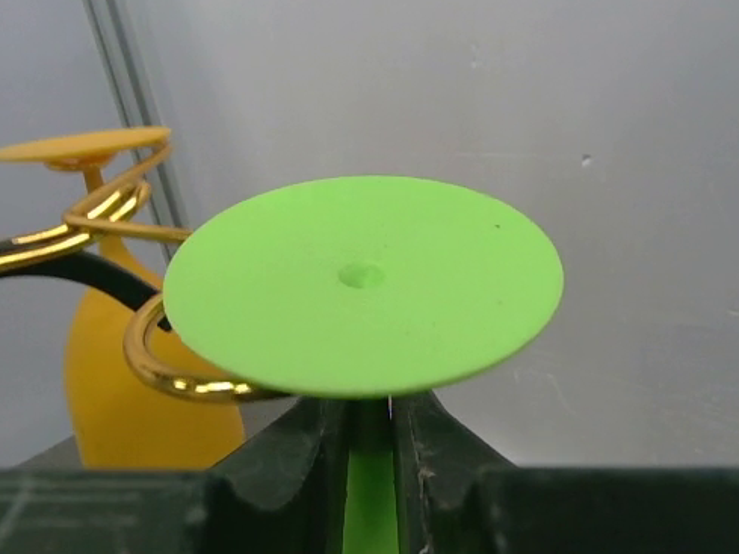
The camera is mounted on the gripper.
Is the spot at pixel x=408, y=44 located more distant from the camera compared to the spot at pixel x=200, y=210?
No

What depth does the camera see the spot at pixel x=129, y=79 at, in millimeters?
About 617 mm

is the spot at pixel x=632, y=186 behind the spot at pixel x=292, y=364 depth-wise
Yes

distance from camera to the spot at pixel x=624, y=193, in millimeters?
About 314 mm

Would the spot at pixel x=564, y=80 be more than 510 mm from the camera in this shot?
No

